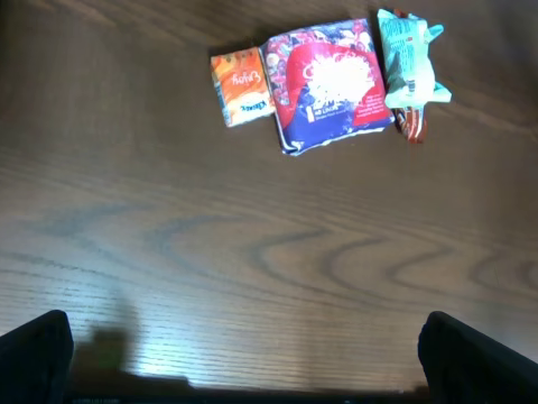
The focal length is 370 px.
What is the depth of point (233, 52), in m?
0.419
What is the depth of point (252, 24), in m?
0.425
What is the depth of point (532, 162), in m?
0.542
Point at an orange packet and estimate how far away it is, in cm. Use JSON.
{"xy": [238, 69], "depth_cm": 38.5}
